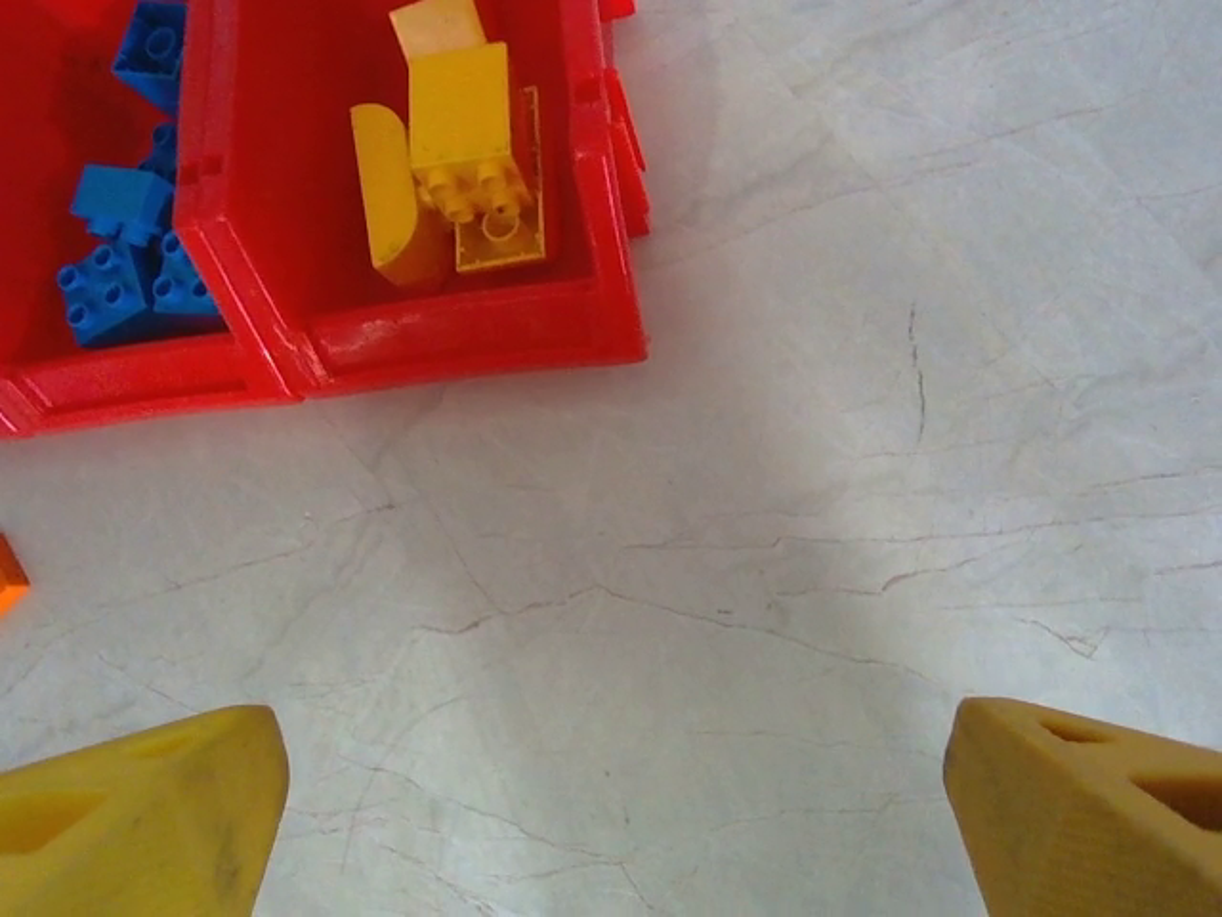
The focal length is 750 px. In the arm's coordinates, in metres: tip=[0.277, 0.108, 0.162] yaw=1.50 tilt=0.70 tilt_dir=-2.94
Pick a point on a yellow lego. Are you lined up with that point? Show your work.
Yellow lego: at (409, 234)
Going straight down, the gripper lands at: (721, 668)
Offset right in the picture ≈ -0.093 m
Offset up in the picture ≈ 0.142 m
Picture right, in the arm's axes = (cos(yaw), sin(yaw)) = (cos(1.50), sin(1.50)) = (0.071, 0.997)
Picture up, in the arm's axes = (-sin(yaw), cos(yaw)) = (-0.997, 0.071)
Move = offset right × picture right + offset up × picture up = -0.093 × (0.071, 0.997) + 0.142 × (-0.997, 0.071) = (-0.148, -0.083) m
Target = tip + move = (0.277, 0.108) + (-0.148, -0.083) = (0.129, 0.025) m
Distance to move = √((-0.148)² + (-0.083)²) = 0.170 m
Lined up (within 0.02 m)? 0.170 ≥ 0.02, so no
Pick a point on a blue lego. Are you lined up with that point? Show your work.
Blue lego: at (125, 205)
Going straight down, the gripper lands at: (721, 668)
Offset right in the picture ≈ -0.197 m
Offset up in the picture ≈ 0.161 m
Picture right, in the arm's axes = (cos(yaw), sin(yaw)) = (cos(1.50), sin(1.50)) = (0.071, 0.997)
Picture up, in the arm's axes = (-sin(yaw), cos(yaw)) = (-0.997, 0.071)
Move = offset right × picture right + offset up × picture up = -0.197 × (0.071, 0.997) + 0.161 × (-0.997, 0.071) = (-0.175, -0.185) m
Target = tip + move = (0.277, 0.108) + (-0.175, -0.185) = (0.102, -0.077) m
Distance to move = √((-0.175)² + (-0.185)²) = 0.255 m
Lined up (within 0.02 m)? 0.255 ≥ 0.02, so no
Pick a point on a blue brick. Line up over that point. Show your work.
Blue brick: at (107, 287)
Going straight down, the gripper lands at: (721, 668)
Offset right in the picture ≈ -0.207 m
Offset up in the picture ≈ 0.134 m
Picture right, in the arm's axes = (cos(yaw), sin(yaw)) = (cos(1.50), sin(1.50)) = (0.071, 0.997)
Picture up, in the arm's axes = (-sin(yaw), cos(yaw)) = (-0.997, 0.071)
Move = offset right × picture right + offset up × picture up = -0.207 × (0.071, 0.997) + 0.134 × (-0.997, 0.071) = (-0.148, -0.197) m
Target = tip + move = (0.277, 0.108) + (-0.148, -0.197) = (0.129, -0.089) m
Distance to move = √((-0.148)² + (-0.197)²) = 0.246 m
Lined up before moving (within 0.02 m)? 0.246 ≥ 0.02, so no
